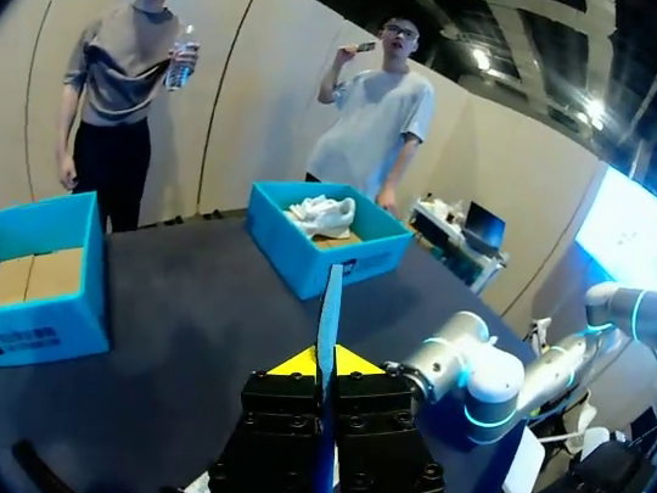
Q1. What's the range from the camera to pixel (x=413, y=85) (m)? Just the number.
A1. 0.92

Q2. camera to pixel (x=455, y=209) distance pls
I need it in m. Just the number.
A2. 1.72

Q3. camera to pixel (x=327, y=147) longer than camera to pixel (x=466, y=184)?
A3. No

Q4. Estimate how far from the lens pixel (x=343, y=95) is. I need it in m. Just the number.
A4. 1.14

